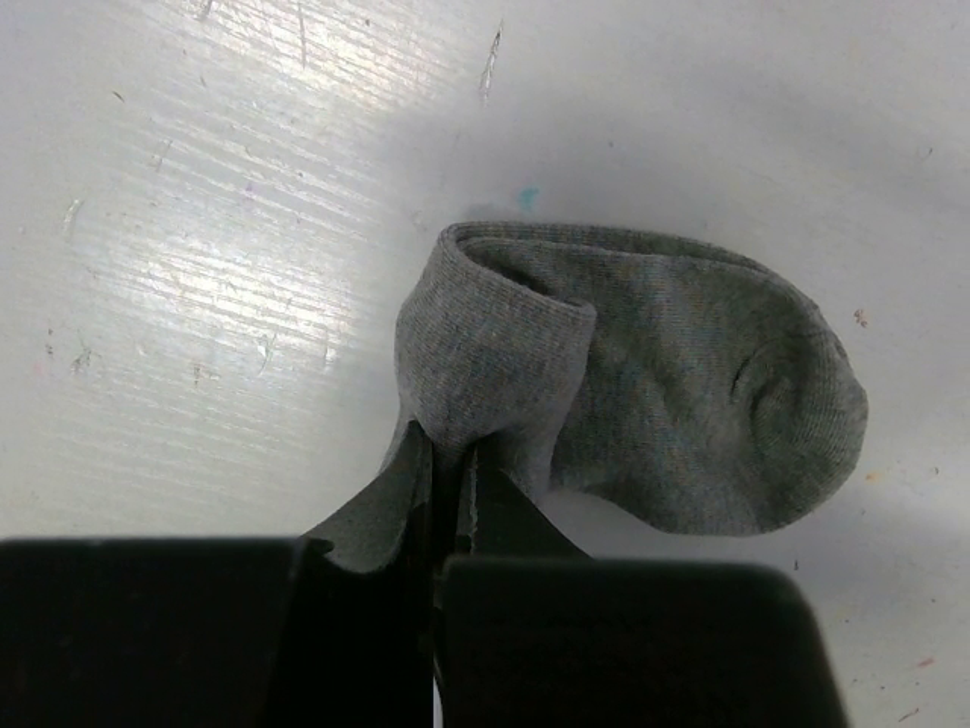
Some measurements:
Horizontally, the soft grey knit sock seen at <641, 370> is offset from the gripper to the right.
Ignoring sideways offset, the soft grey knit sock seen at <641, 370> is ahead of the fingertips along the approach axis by 1.9 cm.
